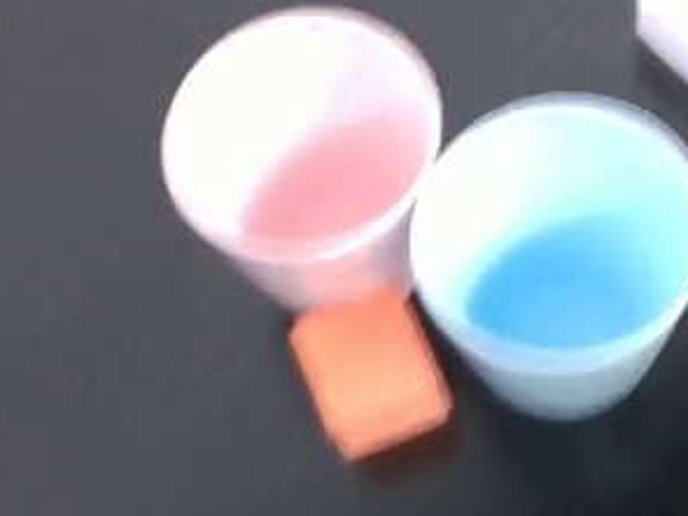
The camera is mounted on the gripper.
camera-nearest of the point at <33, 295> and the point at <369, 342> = point at <369, 342>
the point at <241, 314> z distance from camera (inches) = 19.3
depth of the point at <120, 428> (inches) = 18.8
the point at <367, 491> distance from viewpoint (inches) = 17.9
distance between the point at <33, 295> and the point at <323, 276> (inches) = 5.6
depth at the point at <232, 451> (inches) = 18.4
